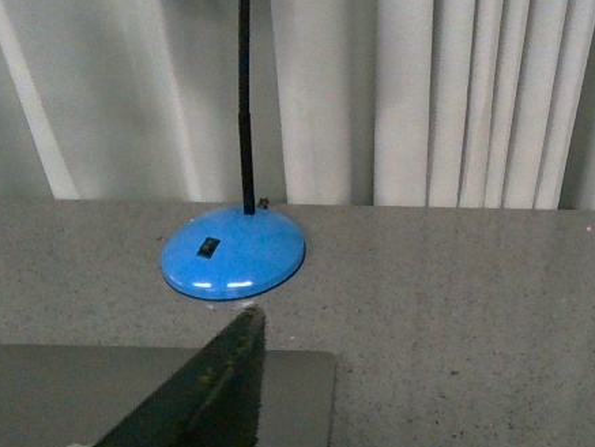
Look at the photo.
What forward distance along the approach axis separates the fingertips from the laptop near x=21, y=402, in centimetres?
Something like 18.4 centimetres.
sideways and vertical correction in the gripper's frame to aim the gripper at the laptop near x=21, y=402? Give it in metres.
Move the gripper 0.266 metres to the left and 0.248 metres down.
